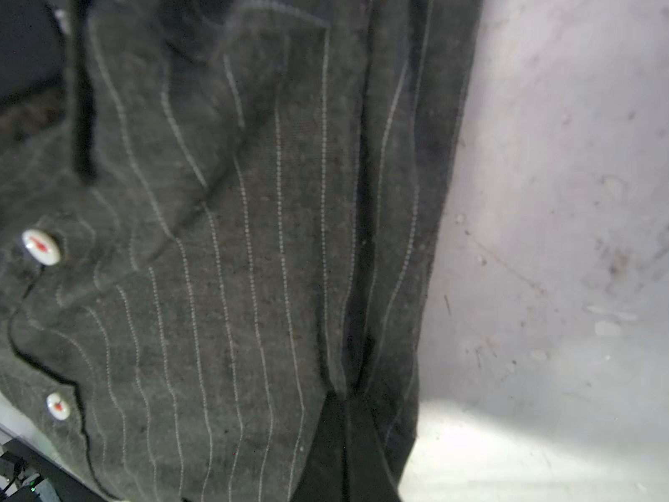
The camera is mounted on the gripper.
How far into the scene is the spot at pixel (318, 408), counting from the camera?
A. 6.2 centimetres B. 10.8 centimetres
B

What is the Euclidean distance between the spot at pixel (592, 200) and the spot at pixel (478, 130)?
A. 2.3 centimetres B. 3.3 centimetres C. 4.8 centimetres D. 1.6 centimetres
B

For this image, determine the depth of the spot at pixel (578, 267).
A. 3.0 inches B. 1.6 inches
A

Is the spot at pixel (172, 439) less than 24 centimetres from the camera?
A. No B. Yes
B

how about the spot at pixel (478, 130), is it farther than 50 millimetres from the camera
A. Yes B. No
A

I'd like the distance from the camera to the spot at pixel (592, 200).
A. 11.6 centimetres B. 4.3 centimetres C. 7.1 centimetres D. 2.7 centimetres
C

